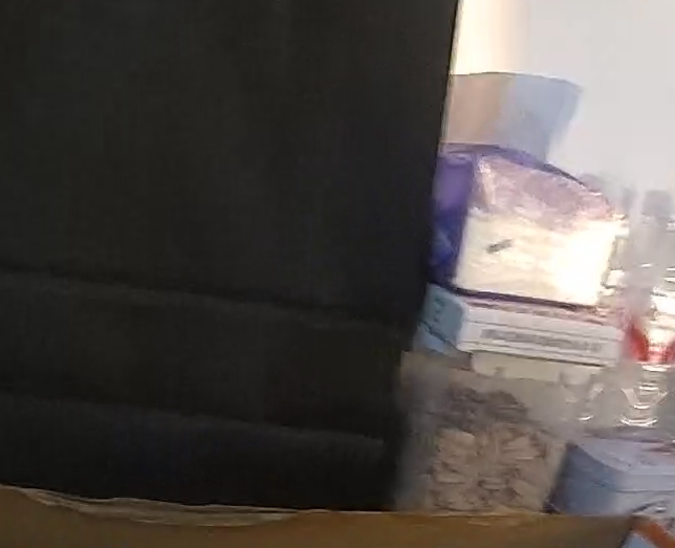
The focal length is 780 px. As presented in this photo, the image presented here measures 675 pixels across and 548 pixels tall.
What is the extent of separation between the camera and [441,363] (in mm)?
414

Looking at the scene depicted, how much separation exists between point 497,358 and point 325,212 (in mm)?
117

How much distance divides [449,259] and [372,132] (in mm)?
73

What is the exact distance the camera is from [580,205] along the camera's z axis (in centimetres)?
40.6

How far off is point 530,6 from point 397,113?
20.7 centimetres

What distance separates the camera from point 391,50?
0.379 meters

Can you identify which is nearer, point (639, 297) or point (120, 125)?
point (120, 125)

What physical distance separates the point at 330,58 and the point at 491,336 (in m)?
0.155

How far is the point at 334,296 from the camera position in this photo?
398mm

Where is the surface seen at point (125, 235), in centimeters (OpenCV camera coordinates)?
(-10.2, -2.0, 37.0)

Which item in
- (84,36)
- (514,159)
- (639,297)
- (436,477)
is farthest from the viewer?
(639,297)

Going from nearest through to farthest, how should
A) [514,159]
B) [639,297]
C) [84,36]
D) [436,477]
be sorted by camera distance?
[84,36], [514,159], [436,477], [639,297]

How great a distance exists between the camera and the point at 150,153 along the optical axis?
1.203ft

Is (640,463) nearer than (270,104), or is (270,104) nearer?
(270,104)

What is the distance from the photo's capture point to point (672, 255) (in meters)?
0.550

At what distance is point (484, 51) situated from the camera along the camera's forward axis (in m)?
0.519

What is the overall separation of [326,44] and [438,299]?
138mm

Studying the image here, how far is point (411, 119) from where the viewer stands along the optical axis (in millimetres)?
386

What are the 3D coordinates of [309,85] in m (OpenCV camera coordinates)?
(-0.011, -0.092, 0.377)

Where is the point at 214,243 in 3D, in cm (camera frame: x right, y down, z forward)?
(-6.0, -1.5, 38.1)

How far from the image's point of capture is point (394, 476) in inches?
17.46

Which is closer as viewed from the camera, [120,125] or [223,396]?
[120,125]

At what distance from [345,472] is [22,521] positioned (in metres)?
0.196
